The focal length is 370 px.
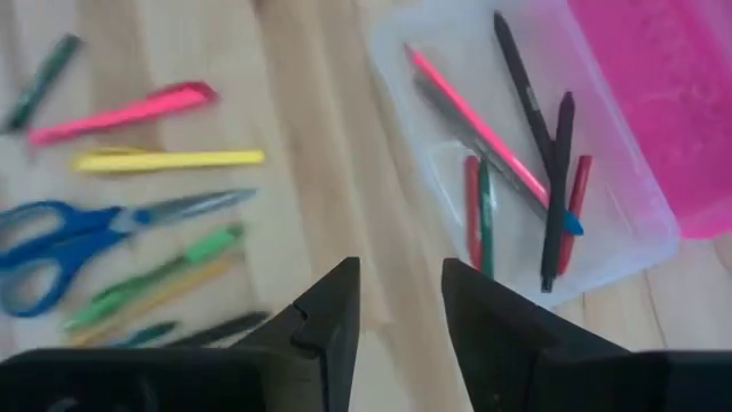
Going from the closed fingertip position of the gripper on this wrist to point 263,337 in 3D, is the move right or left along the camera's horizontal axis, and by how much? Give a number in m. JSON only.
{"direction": "left", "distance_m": 0.028}

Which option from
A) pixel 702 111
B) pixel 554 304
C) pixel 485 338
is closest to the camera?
pixel 485 338

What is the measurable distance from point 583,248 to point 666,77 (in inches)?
5.83

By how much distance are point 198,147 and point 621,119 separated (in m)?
0.292

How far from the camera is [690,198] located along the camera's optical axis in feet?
0.877

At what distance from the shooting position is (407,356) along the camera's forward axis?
0.844ft

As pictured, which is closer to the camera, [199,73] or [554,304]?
[554,304]

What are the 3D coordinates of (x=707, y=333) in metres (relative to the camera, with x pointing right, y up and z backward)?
(0.240, -0.087, -0.260)

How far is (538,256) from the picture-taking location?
263 mm

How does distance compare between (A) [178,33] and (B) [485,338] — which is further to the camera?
(A) [178,33]

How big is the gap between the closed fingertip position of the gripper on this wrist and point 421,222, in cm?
16.3

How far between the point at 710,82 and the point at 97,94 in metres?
0.462

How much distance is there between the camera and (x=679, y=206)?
267 mm

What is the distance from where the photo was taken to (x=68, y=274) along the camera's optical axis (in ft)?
0.840

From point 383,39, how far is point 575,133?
0.159 m

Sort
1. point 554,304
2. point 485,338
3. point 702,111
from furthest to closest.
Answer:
point 702,111
point 554,304
point 485,338

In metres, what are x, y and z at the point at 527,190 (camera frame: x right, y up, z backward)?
(0.114, 0.013, -0.264)

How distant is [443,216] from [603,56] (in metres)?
0.175

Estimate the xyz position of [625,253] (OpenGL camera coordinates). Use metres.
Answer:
(0.174, -0.030, -0.249)

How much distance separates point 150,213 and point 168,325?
0.080 metres

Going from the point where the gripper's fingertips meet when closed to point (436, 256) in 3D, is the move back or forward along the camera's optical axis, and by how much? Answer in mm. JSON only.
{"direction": "forward", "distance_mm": 157}

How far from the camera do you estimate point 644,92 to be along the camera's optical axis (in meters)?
0.278

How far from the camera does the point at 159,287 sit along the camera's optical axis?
26.0 centimetres

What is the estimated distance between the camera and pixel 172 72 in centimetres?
28.2

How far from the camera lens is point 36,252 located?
25.7 centimetres

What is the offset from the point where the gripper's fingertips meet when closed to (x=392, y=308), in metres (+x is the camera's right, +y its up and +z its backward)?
(0.008, -0.051, -0.152)

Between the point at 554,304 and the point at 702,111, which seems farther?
the point at 702,111
